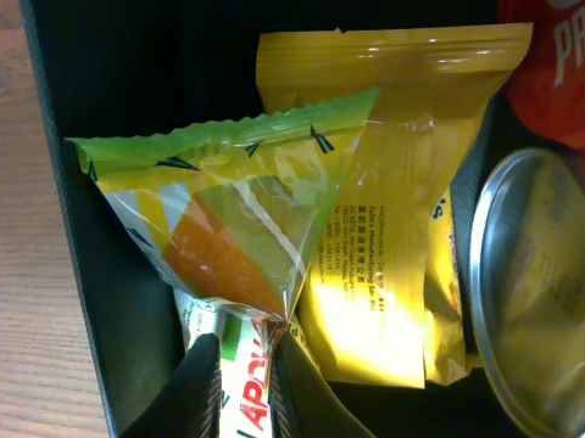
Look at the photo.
State the up/down offset of the green-and-orange packet near [232, 208] from the gripper's pointing line in the gripper's frame. No need to be exact. -> Up 0.04 m.
What translation, sideways and vertical only, points the jaws at the yellow packet near [388, 208]? No need to be exact. -> Right 0.04 m, then up 0.03 m.
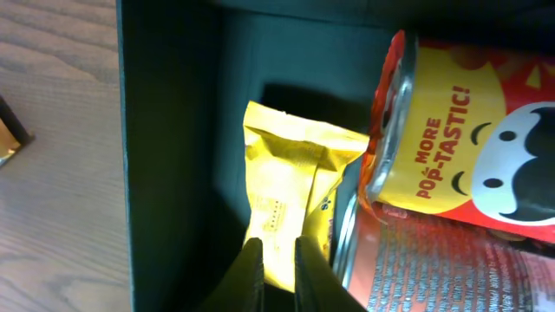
State the up/down offset of the cans near [469, 165] from the gripper's pointing line in the gripper's frame. No need to be exact. -> Up 0.03 m.
